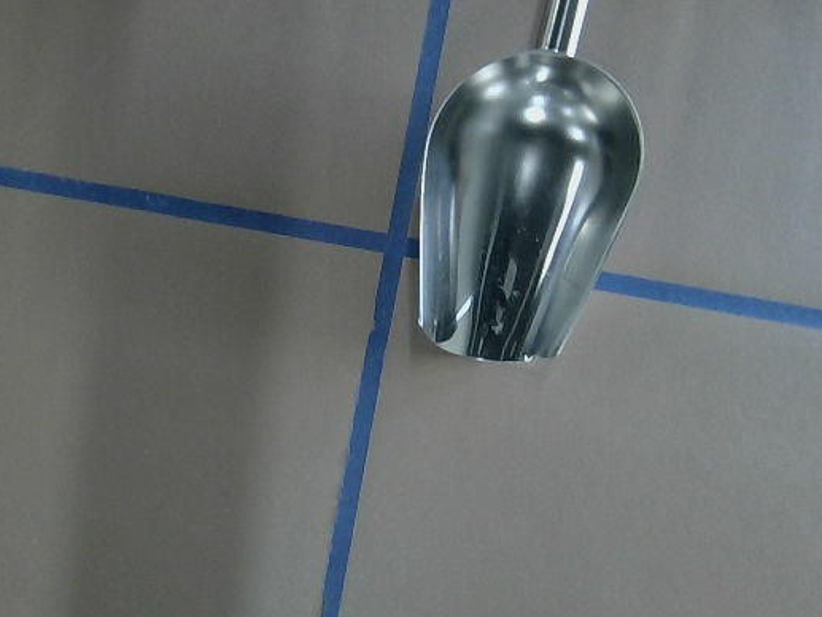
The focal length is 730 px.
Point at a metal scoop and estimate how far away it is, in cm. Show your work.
Position in the image: (536, 140)
Edges: (449, 95), (639, 164)
Span in the image = √((639 − 449)² + (164 − 95)²) = 202 px
Real span ≈ 9.0 cm
Depth = focal length × real span / span in the image = 730 × 9.0 / 202 = 32.5 cm
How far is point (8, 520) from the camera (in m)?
0.36
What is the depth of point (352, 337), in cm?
36.6
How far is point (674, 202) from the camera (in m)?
0.37
